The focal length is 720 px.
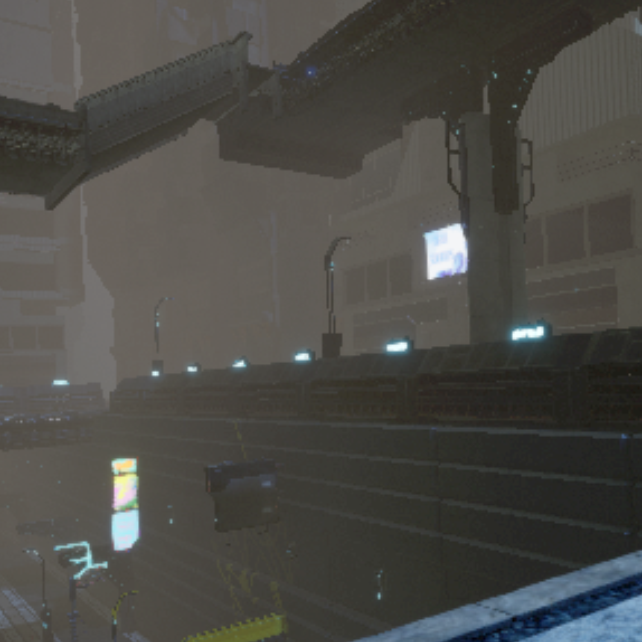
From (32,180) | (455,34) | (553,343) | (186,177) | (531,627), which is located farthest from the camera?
(186,177)

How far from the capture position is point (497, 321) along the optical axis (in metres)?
21.4

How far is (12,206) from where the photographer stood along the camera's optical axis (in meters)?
85.7

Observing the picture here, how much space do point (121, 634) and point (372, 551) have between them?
24.9 m

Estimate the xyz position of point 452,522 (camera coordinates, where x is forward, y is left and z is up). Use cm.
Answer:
(1766, -343, -518)

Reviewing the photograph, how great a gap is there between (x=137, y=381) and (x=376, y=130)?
21663 millimetres

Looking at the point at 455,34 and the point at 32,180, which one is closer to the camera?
the point at 455,34

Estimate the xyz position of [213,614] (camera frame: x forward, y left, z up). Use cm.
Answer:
(3105, 446, -1274)

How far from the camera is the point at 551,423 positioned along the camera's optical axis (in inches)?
608

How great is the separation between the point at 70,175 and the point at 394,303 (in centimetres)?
2469

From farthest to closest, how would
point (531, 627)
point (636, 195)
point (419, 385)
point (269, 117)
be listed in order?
point (636, 195)
point (269, 117)
point (419, 385)
point (531, 627)

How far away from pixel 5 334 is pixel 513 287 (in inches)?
2883

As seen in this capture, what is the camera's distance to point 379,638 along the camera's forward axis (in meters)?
2.95

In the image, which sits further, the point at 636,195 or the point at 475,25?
the point at 636,195

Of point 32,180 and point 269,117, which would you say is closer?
point 32,180

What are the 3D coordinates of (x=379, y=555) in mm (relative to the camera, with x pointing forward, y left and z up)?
(20823, -1811, -7039)

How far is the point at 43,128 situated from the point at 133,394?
73.9 ft

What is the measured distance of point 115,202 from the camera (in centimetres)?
8426

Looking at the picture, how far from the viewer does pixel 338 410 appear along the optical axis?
2380 cm

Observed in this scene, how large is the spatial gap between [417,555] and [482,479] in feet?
11.7

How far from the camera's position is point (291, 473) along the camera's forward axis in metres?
25.5

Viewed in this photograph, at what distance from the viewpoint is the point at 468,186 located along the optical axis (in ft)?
71.2

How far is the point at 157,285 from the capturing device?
3126 inches
